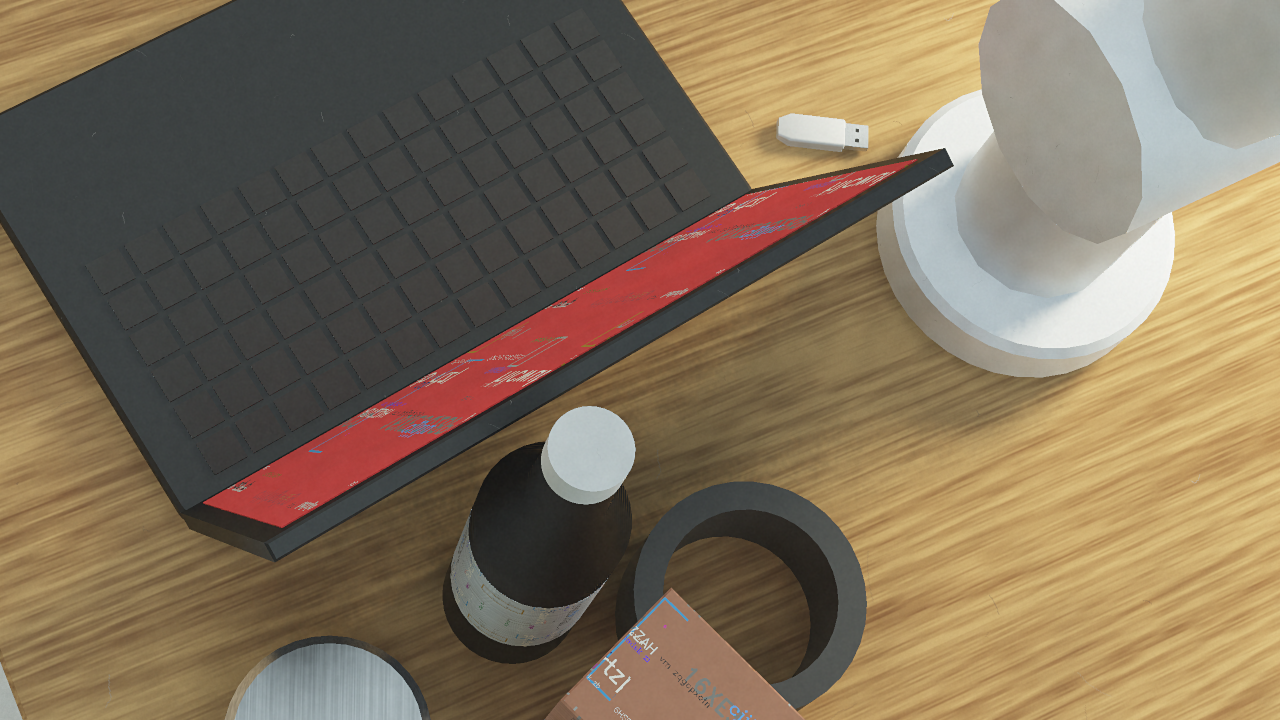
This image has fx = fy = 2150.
Question: Depth estimate for the plug at (821,133), please.
Answer: Estimated at 103.2 cm.

Question: Give me the depth of the laptop at (381,236).
Answer: Somewhere near 97.0 cm.

Question: What's the difference between how far the spot at pixel (836,238) is and how far the bottle at (542,538) is from the camera?
Answer: The spot at pixel (836,238) is farther by 24.8 cm.

Question: Find which of the spot at pixel (651,660) and the spot at pixel (374,7) lies farther from the camera.
Answer: The spot at pixel (374,7) sits farther back.

Question: Please tell me the depth of the spot at pixel (185,69) as seen from the camera.
Answer: Its depth is about 98.1 cm.

Question: How far does the spot at pixel (671,270) lie from the point of view of this shot?
Answer: I'd estimate 88.3 cm.

Question: distance from camera to the spot at pixel (1110,635)?
Answer: It's about 98.4 cm away.

